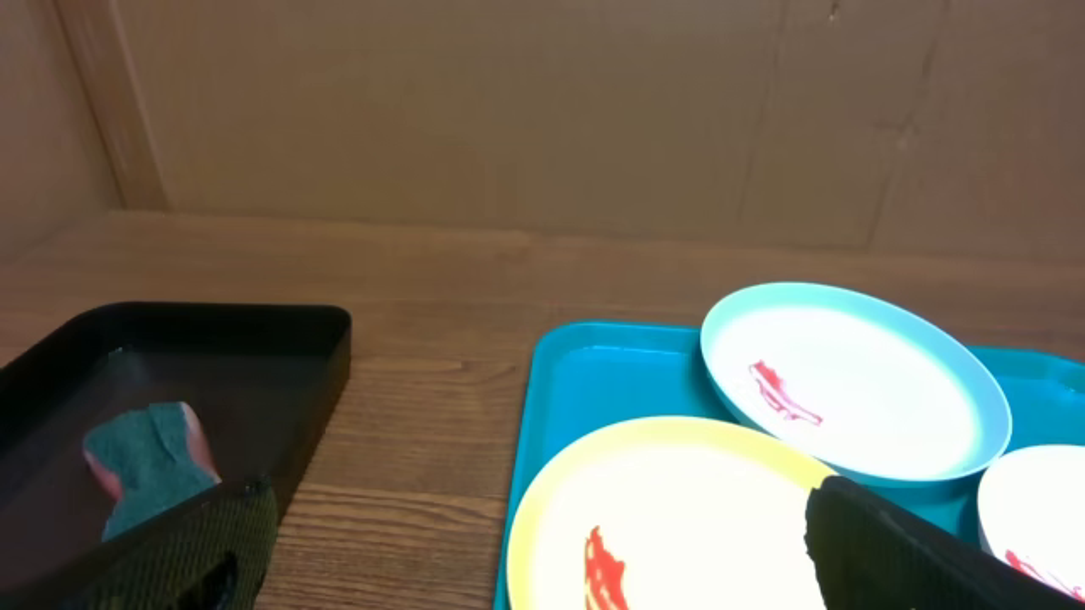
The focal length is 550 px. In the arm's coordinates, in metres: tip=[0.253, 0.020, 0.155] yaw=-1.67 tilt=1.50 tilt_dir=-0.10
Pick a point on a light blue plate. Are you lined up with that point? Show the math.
Light blue plate: at (856, 382)
Where the gripper would land if lowered straight down: below the image
Offset right in the image ≈ 0.224 m
Offset up in the image ≈ 0.237 m
Image right, in the arm's axes = (cos(yaw), sin(yaw)) = (cos(-1.67), sin(-1.67)) = (-0.099, -0.995)
Image up, in the arm's axes = (-sin(yaw), cos(yaw)) = (0.995, -0.099)
Move = offset right × image right + offset up × image up = 0.224 × (-0.099, -0.995) + 0.237 × (0.995, -0.099) = (0.214, -0.246) m
Goal = tip + move = (0.253, 0.020) + (0.214, -0.246) = (0.467, -0.226) m
Length of the move = √(0.214² + (-0.246)²) = 0.326 m
Lined up (within 0.02 m)? 0.326 ≥ 0.02, so no
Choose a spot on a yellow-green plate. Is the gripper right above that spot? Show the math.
Yellow-green plate: at (678, 510)
Where the gripper would land if lowered straight down: below the image
Offset right in the image ≈ 0.079 m
Offset up in the image ≈ 0.131 m
Image right, in the arm's axes = (cos(yaw), sin(yaw)) = (cos(-1.67), sin(-1.67)) = (-0.099, -0.995)
Image up, in the arm's axes = (-sin(yaw), cos(yaw)) = (0.995, -0.099)
Move = offset right × image right + offset up × image up = 0.079 × (-0.099, -0.995) + 0.131 × (0.995, -0.099) = (0.123, -0.092) m
Goal = tip + move = (0.253, 0.020) + (0.123, -0.092) = (0.376, -0.072) m
Length of the move = √(0.123² + (-0.092)²) = 0.154 m
Lined up (within 0.02 m)? 0.154 ≥ 0.02, so no
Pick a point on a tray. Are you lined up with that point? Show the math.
Tray: at (585, 382)
Where the gripper would land if lowered straight down: below the image
Offset right in the image ≈ 0.037 m
Offset up in the image ≈ 0.243 m
Image right, in the arm's axes = (cos(yaw), sin(yaw)) = (cos(-1.67), sin(-1.67)) = (-0.099, -0.995)
Image up, in the arm's axes = (-sin(yaw), cos(yaw)) = (0.995, -0.099)
Move = offset right × image right + offset up × image up = 0.037 × (-0.099, -0.995) + 0.243 × (0.995, -0.099) = (0.238, -0.061) m
Goal = tip + move = (0.253, 0.020) + (0.238, -0.061) = (0.491, -0.041) m
Length of the move = √(0.238² + (-0.061)²) = 0.246 m
Lined up (within 0.02 m)? 0.246 ≥ 0.02, so no
